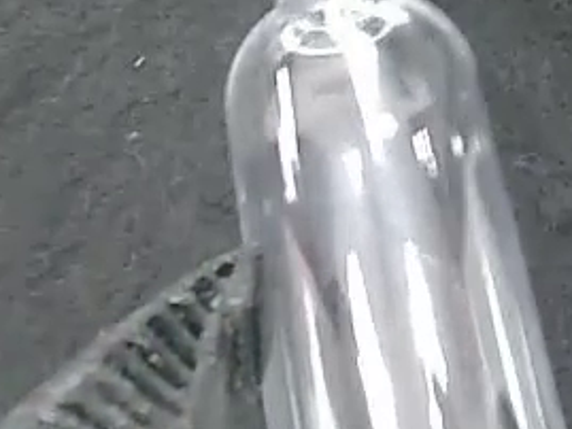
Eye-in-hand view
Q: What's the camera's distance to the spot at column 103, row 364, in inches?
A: About 4 inches
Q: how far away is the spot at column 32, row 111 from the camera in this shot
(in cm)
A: About 17 centimeters
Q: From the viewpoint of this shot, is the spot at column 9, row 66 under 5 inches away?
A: No
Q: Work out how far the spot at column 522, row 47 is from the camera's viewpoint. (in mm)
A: About 177 millimeters
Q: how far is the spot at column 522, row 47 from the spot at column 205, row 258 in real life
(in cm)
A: About 7 centimeters
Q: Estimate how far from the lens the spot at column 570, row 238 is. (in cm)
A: About 17 centimeters
